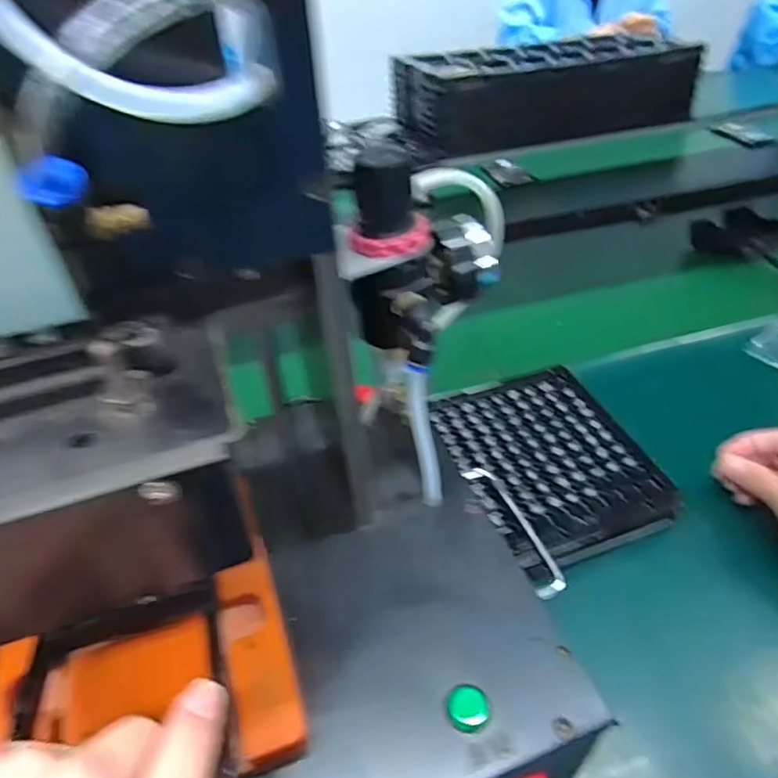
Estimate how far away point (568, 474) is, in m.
0.439
